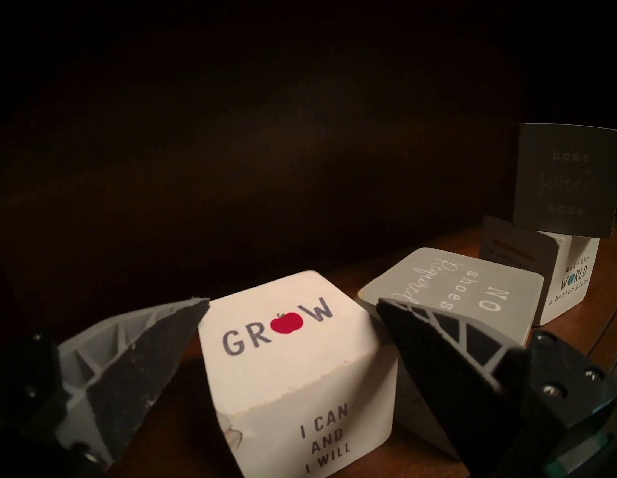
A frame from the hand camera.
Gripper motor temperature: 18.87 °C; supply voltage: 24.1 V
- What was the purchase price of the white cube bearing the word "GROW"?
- The photo cannot tell this.
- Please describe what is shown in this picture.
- The two dark jaws of a gripper are positioned around a white cube printed with words and a red apple, with other lettered blocks nearby on a brown surface against a dark background.
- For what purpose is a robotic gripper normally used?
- Grasping and holding objects.
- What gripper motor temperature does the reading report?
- 18.87 °C
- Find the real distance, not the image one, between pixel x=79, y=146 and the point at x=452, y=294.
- 330 mm.
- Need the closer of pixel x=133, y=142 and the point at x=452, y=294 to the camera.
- The point at x=452, y=294.
